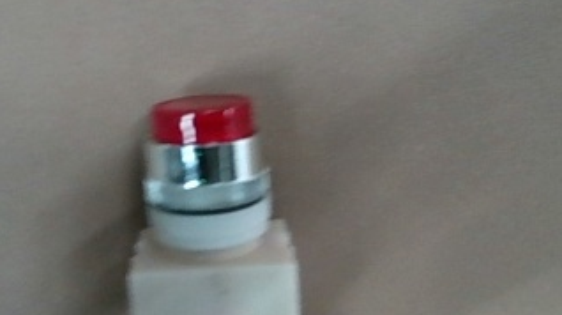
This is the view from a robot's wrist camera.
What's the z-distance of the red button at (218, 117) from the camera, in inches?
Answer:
5.8 inches
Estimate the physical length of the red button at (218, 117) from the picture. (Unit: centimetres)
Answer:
2.2 centimetres
